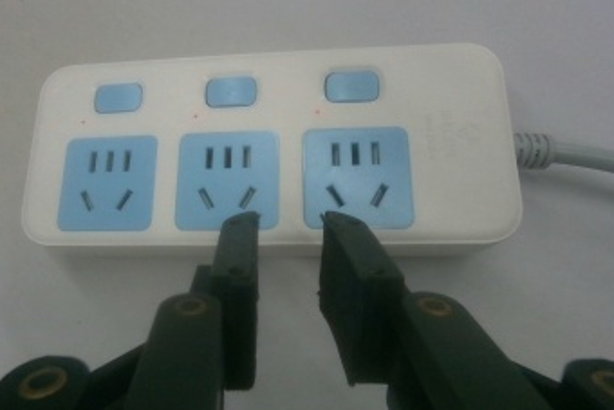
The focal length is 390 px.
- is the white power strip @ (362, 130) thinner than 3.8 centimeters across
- No
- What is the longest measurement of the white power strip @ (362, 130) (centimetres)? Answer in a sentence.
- It comes to about 16.3 centimeters.
